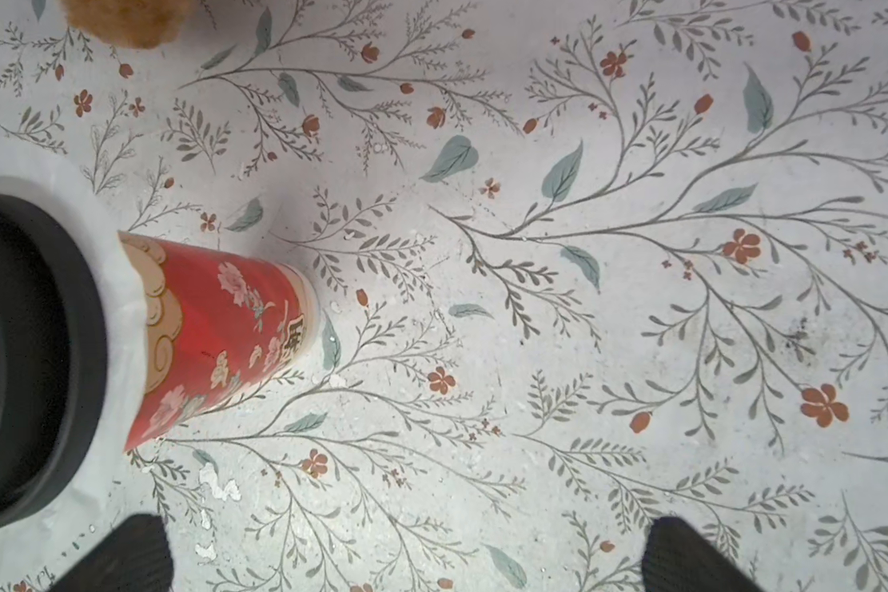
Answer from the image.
How far do the fingertips need to slide left or right to match up with the leak-proof paper at pixel (113, 355)? Report lengths in inches. Write numbers in words.
left: three inches

Robot self-check: advance 3.8 inches in gripper direction; still short of the leak-proof paper at pixel (113, 355)?
no

